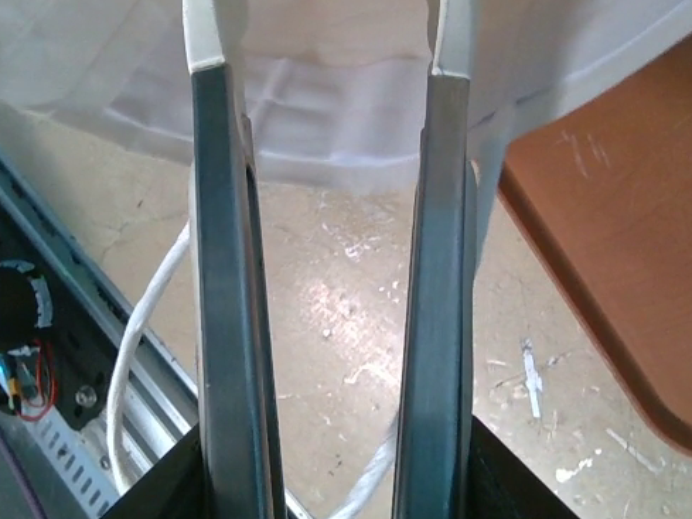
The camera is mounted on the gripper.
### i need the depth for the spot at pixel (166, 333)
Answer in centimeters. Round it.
36 cm.

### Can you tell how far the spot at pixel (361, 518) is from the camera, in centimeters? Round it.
31 cm.

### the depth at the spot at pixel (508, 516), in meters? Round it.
0.06 m.

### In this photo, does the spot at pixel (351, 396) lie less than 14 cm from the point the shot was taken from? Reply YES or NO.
NO.

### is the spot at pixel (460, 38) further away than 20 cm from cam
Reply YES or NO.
NO.

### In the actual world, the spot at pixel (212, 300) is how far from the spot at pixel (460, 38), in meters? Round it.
0.06 m.

